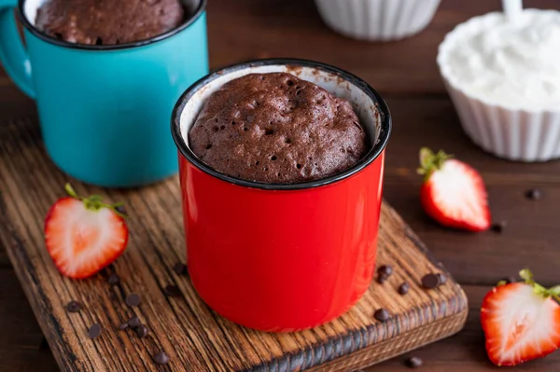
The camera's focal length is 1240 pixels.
The image puts point [333, 218] at a depth of 17.4 inches.
Between point [155, 118] and the chocolate mug cake at [276, 130], the greater distance from the camera belongs to point [155, 118].
The estimated depth of the red enamel mug at [282, 222] from the camera is 17.2 inches.
The camera sees the strawberry half at [84, 234] at a depth of 19.7 inches.
